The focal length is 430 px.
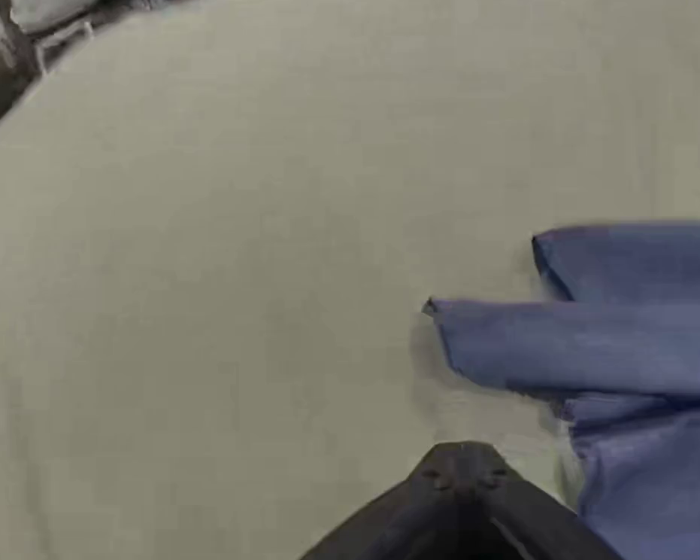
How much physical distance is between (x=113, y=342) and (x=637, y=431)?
310 mm

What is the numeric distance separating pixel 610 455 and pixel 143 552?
9.35 inches

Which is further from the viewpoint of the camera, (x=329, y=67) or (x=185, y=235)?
(x=329, y=67)

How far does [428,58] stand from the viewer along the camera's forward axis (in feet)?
1.309

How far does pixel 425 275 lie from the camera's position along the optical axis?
0.247 meters

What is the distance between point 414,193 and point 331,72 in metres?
0.210

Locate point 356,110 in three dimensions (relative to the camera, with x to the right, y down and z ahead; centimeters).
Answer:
(0.1, -14.9, 36.2)

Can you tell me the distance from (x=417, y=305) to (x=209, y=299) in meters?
0.133

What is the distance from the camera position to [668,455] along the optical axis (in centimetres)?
13.7

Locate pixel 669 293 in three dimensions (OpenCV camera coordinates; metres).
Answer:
(0.174, 0.009, 0.189)

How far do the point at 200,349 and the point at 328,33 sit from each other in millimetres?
420

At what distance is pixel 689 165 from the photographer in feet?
0.828

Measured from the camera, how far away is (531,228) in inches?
9.84

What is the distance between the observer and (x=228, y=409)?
22.5cm

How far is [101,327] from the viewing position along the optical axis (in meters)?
0.280

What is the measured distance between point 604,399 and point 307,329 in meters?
0.160

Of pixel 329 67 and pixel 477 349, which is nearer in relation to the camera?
pixel 477 349

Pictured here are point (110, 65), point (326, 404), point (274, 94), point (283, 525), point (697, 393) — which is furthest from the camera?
point (110, 65)

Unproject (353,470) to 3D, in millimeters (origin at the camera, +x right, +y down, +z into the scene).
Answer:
(-2, 90, 193)

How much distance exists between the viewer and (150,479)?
21.0 cm

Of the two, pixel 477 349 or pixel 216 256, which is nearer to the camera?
pixel 477 349

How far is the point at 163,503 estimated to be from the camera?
20.2 centimetres

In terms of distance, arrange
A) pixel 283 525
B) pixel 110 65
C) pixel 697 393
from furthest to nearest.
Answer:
pixel 110 65 > pixel 283 525 > pixel 697 393
